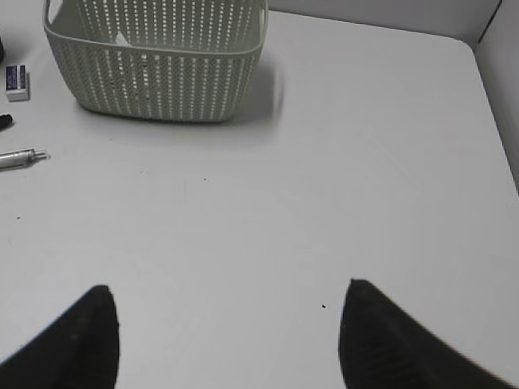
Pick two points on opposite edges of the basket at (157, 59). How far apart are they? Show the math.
True size ≈ 18.2 cm
Edges: (56, 61), (258, 61)
Size in pixels = 258 - 56 = 202 px
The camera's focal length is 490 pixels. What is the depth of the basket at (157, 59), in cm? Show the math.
Distance = focal length · true size / size in pixels = 490 · 18.2 / 202 = 44.1 cm
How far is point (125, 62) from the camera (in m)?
0.441
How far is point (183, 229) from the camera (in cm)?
41.7
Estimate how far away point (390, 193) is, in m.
0.466
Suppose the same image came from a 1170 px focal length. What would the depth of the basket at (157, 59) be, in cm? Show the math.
Distance = focal length · true size / size in pixels = 1170 · 18.2 / 202 = 105.4 cm
